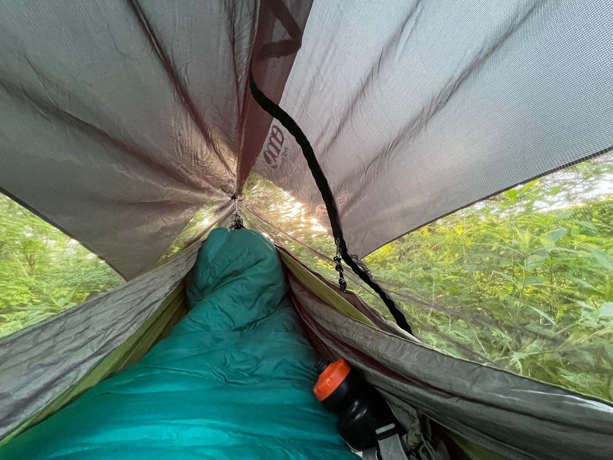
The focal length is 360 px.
* **the orange bottle cap z distance from camera:** 54.0 centimetres
* **the orange bottle cap size along longest axis:** 7.1 centimetres
